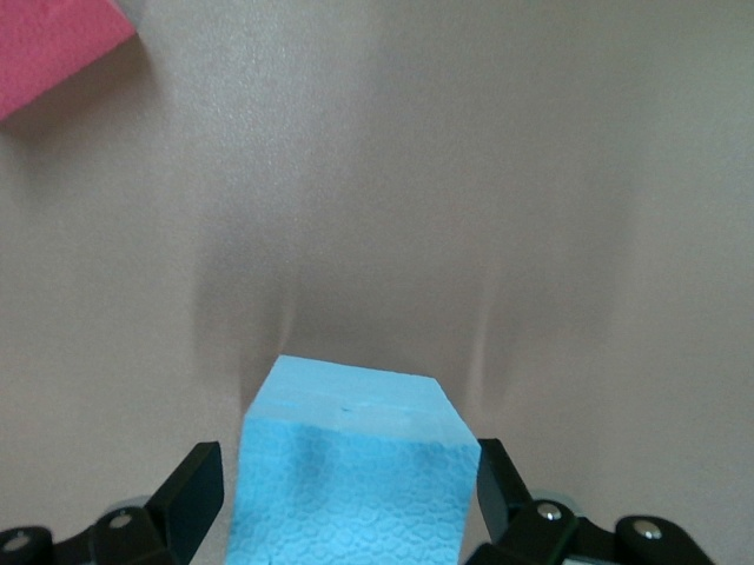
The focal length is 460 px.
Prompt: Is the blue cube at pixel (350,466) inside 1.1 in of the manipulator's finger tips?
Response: no

